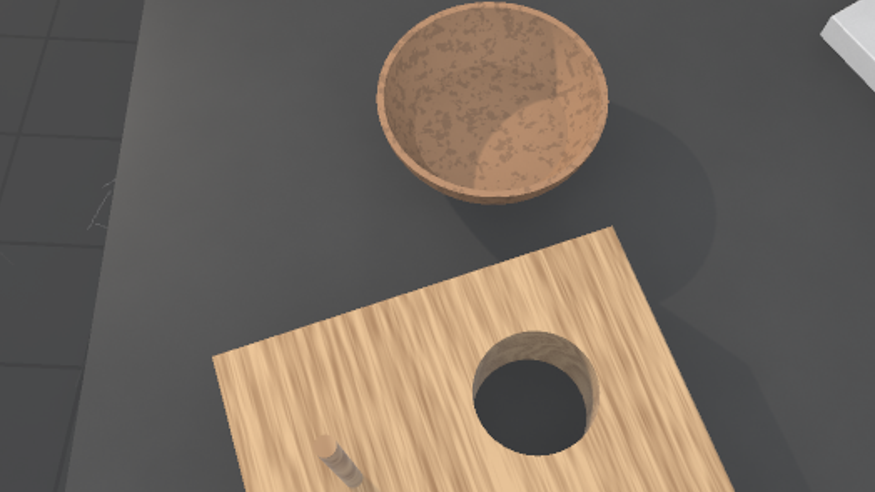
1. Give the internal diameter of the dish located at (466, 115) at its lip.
67 mm
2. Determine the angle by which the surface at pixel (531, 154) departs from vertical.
90 degrees
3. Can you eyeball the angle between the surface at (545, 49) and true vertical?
25 degrees
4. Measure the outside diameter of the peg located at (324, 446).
5 mm
